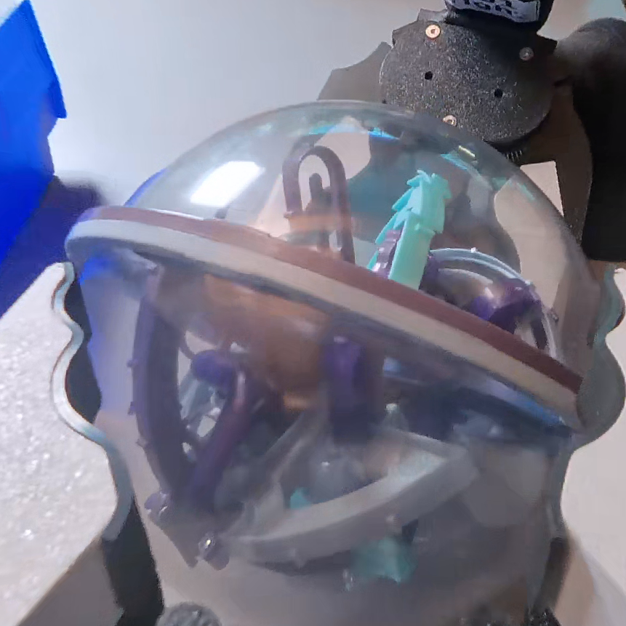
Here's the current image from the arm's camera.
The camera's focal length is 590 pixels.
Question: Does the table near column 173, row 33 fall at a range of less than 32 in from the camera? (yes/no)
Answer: yes

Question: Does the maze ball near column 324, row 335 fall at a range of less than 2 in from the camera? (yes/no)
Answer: no

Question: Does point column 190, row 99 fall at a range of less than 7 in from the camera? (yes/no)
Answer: no

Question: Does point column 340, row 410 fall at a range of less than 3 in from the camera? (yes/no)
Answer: no

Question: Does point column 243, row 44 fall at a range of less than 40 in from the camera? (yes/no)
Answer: yes

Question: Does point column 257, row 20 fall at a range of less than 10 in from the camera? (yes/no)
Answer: no

